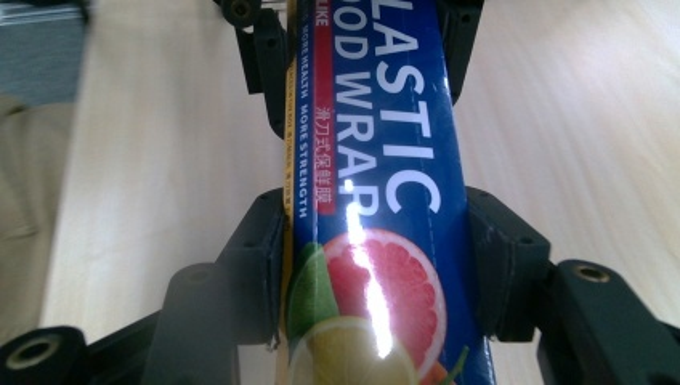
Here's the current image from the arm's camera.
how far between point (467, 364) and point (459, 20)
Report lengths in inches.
approximately 3 inches

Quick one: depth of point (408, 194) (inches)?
approximately 3 inches

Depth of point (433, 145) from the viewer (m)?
approximately 0.08 metres

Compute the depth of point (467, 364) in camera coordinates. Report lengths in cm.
approximately 7 centimetres

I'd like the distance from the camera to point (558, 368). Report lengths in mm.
approximately 62 millimetres

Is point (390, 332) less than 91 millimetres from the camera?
yes

